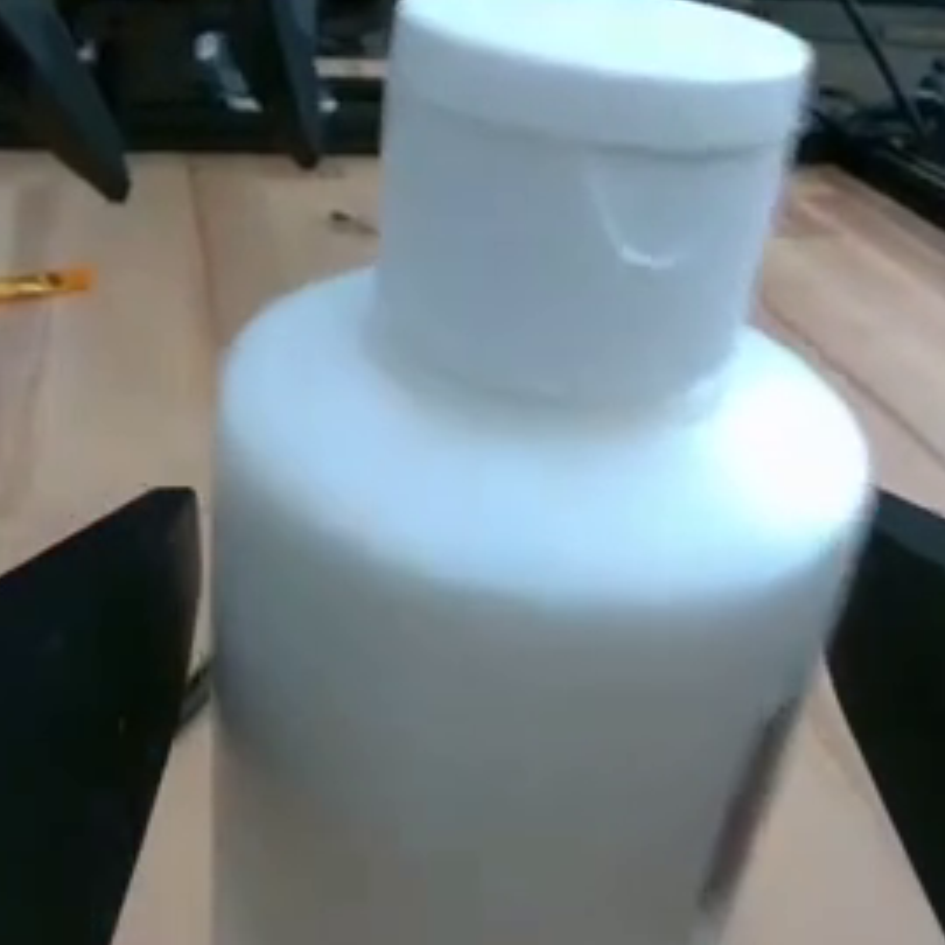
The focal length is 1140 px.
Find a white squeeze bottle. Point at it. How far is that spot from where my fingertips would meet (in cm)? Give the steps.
Where the fingertips would meet: pixel (534, 543), depth ~ 10.9 cm
White squeeze bottle: pixel (547, 470), depth ~ 7.3 cm
Ahead = object depth - fingertip depth = 7.3 - 10.9 = -3.6 cm
Right of the fingertips ~ -0.3 cm
Down from the fingertips ~ -1.1 cm
Total distance = sqrt(ahead**2 + right**2 + down**2) = sqrt((-3.6)**2 + (-0.3)**2 + (-1.1)**2) = 3.8 cm
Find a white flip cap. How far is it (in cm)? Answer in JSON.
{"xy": [593, 110], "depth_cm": 6.5}
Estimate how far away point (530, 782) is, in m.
0.07
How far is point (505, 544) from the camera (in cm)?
7.1
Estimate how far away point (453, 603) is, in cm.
7.1
